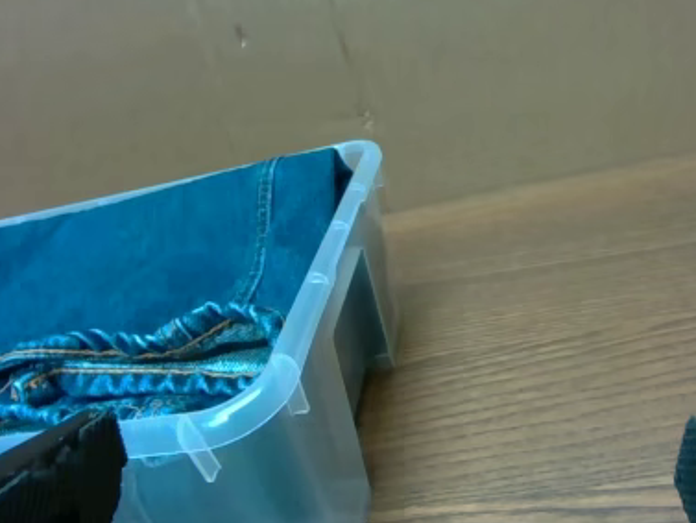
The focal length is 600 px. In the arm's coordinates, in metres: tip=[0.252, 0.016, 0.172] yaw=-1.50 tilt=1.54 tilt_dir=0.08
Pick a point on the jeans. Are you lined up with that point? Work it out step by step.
Jeans: pixel (56, 311)
Spot straight below the gripper: below the image
Error right in the image ≈ -0.223 m
Error up in the image ≈ 0.212 m
Image right, in the arm's axes = (cos(yaw), sin(yaw)) = (cos(-1.50), sin(-1.50)) = (0.071, -0.997)
Image up, in the arm's axes = (-sin(yaw), cos(yaw)) = (0.997, 0.071)
Move = error right × image right + error up × image up = -0.223 × (0.071, -0.997) + 0.212 × (0.997, 0.071) = (0.196, 0.237) m
New position = tip + move = (0.252, 0.016) + (0.196, 0.237) = (0.448, 0.253) m
Distance to move = √(0.196² + 0.237²) = 0.308 m
Lined up (within 0.02 m)? 0.308 ≥ 0.02, so no
